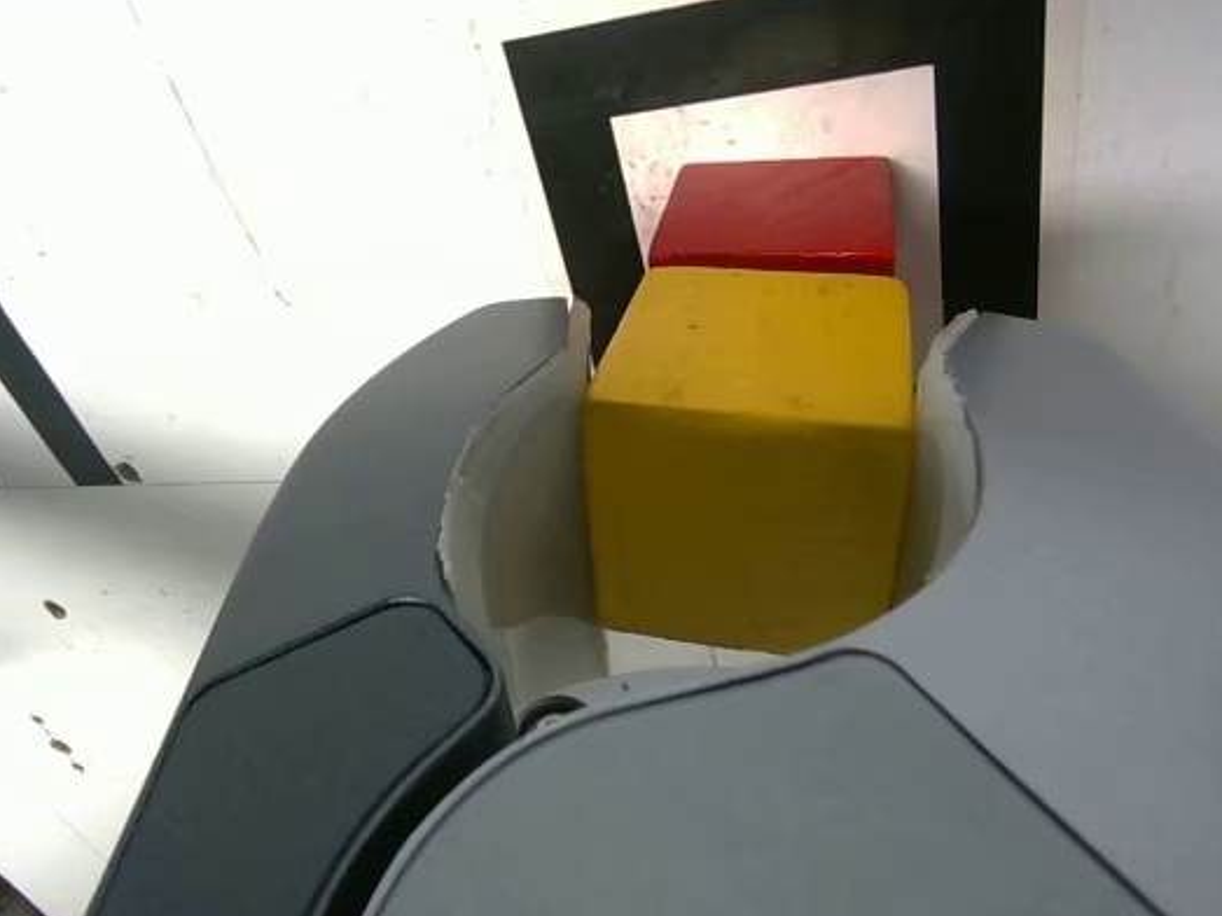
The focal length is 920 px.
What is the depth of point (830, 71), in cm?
16.8
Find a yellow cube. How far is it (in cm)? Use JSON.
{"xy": [746, 414], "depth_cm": 10.6}
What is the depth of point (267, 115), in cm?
20.1
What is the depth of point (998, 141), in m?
0.17
